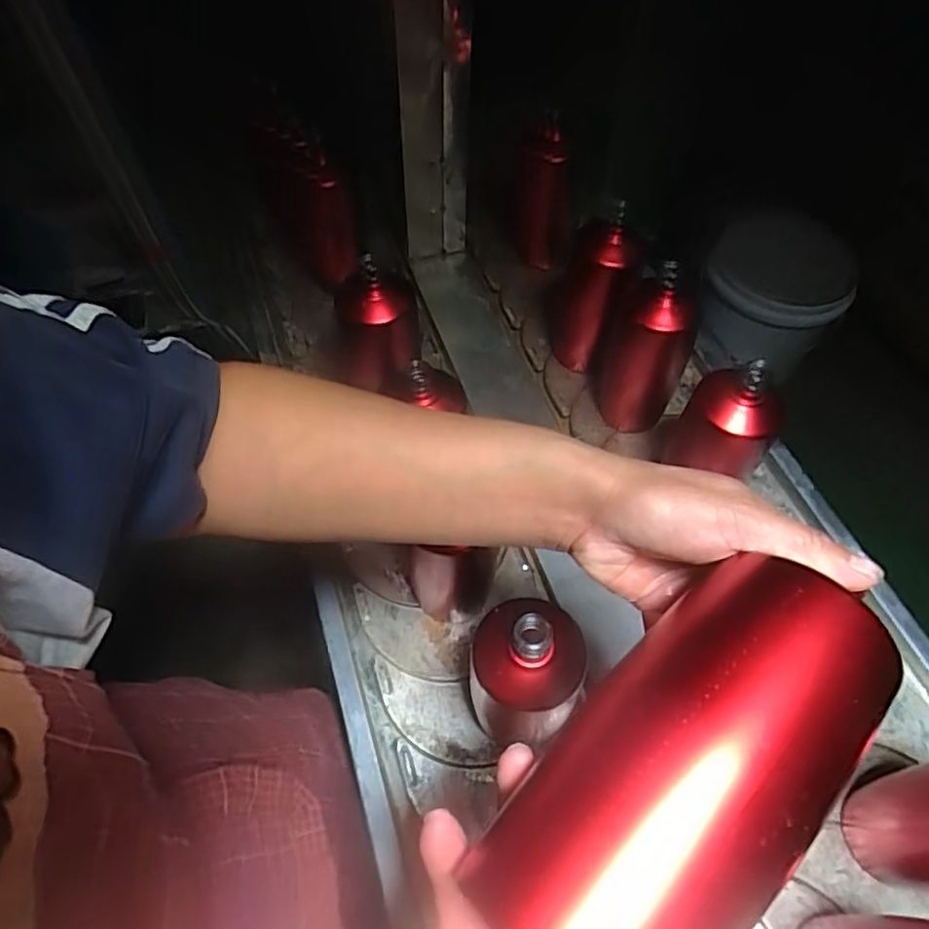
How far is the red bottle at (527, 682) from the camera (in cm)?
50.6
